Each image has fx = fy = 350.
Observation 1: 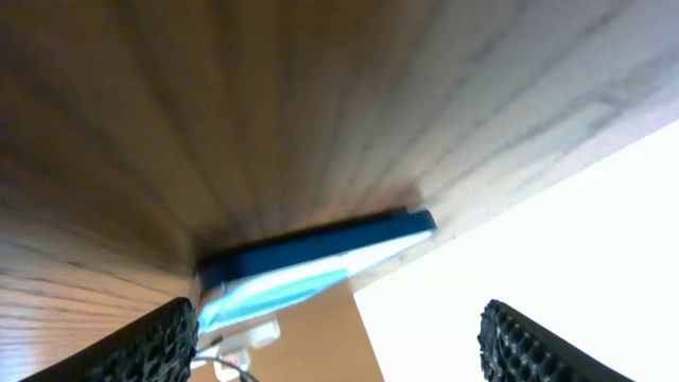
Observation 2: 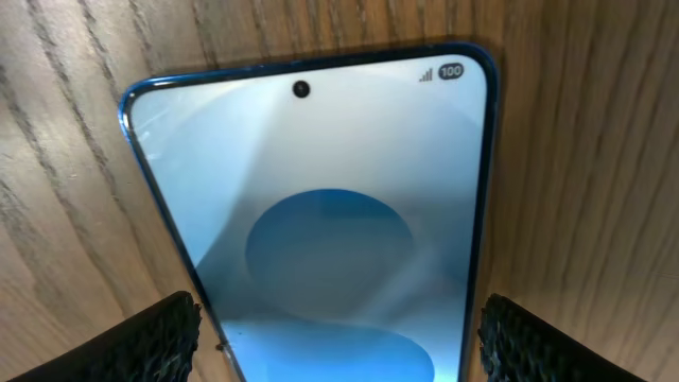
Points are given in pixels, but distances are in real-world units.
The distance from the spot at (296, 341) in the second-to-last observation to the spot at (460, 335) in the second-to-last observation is 63.3 centimeters.
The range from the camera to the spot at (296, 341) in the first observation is 93.9 centimeters.
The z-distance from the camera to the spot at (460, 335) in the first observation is 41.6 centimeters.
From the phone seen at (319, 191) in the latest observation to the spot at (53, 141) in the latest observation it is 6.2 centimeters.
